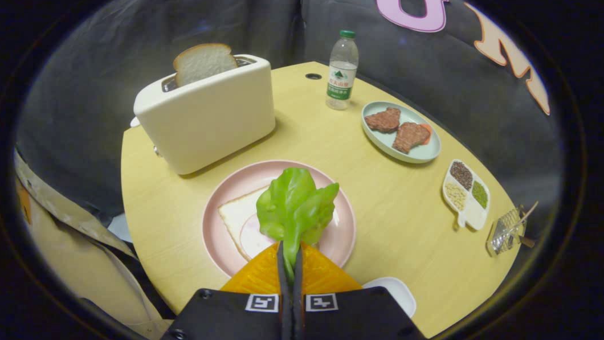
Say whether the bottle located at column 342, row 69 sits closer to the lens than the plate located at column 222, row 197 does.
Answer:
No.
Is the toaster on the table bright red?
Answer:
No, it's white.
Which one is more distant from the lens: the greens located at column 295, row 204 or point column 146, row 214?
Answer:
point column 146, row 214
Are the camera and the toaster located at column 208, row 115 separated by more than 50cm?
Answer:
No.
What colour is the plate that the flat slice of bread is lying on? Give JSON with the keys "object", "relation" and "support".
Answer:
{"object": "slice of bread", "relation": "on", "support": "pink plate"}
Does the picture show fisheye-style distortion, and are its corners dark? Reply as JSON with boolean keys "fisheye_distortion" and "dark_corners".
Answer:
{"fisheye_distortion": true, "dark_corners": true}
